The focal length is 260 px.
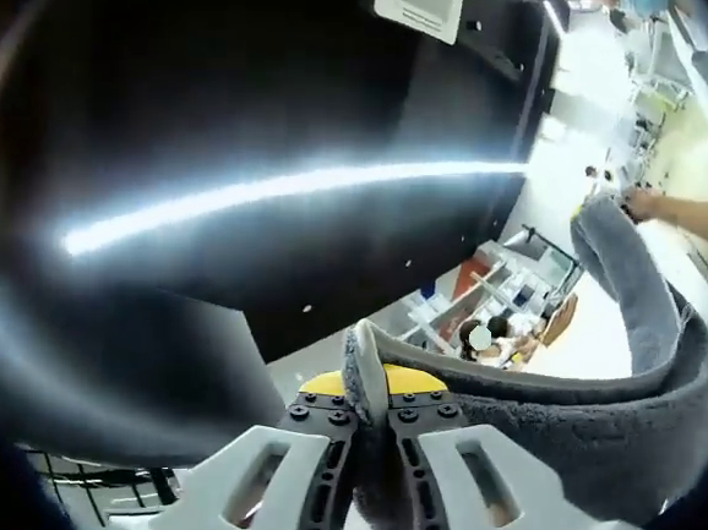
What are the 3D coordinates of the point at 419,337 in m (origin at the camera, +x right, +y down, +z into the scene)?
(0.811, 0.912, 3.089)

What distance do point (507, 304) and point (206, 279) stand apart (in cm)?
375.0

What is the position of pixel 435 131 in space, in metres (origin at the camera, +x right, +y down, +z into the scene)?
(0.830, -1.376, 2.325)

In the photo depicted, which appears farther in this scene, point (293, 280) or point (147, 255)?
point (293, 280)

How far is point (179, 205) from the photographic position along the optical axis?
133.2 centimetres

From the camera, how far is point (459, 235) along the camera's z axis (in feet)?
13.38

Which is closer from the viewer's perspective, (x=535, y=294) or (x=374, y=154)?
(x=374, y=154)

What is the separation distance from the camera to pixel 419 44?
5.056 feet

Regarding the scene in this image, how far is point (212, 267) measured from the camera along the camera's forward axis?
6.080ft

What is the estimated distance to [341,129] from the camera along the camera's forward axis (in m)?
1.77

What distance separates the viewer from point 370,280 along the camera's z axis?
326.0 cm

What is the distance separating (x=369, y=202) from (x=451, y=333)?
89.90 inches

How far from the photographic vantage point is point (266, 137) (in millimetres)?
1491

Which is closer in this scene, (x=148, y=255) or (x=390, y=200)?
(x=148, y=255)

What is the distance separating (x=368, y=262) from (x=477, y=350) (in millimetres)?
1692

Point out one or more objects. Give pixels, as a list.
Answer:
- thick grey terry-cloth towel (641, 364)

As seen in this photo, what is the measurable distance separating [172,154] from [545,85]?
5.79m

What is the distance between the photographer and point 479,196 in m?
3.73
